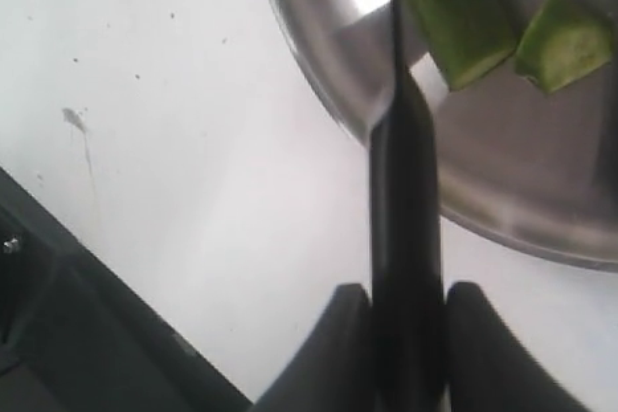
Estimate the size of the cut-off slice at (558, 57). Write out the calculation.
Real size ≈ 3.0 cm
Opposite edges: (538, 87), (592, 8)
Size in the image = √((592 - 538)² + (87 - 8)²) = 96 px
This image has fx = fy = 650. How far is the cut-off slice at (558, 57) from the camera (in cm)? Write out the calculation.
Distance = focal length · real size / size in the image = 650 · 3.0 / 96 = 20.3 cm
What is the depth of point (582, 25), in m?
0.196
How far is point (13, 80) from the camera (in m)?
0.361
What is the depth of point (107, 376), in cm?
39.6
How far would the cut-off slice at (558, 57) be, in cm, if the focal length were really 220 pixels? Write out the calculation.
Distance = focal length · real size / size in the image = 220 · 3.0 / 96 = 6.9 cm
